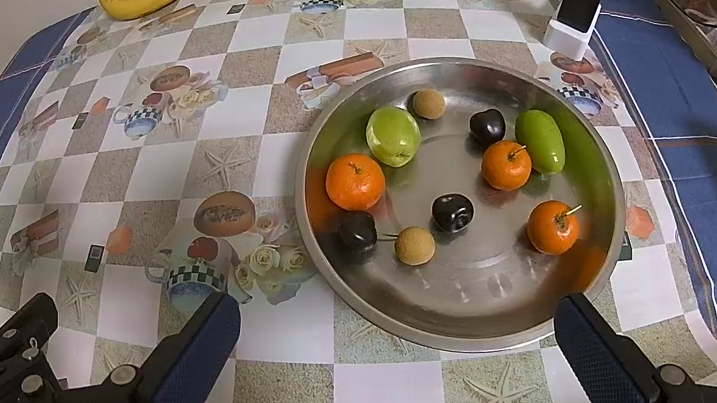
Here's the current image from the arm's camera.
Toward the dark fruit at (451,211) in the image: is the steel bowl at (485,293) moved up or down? Up.
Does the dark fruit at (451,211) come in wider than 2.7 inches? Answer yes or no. No.
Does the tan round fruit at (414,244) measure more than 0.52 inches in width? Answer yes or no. Yes.
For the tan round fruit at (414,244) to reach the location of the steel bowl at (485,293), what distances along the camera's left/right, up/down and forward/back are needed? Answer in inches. 1.9 inches right, 1.4 inches down, 0.1 inches forward.
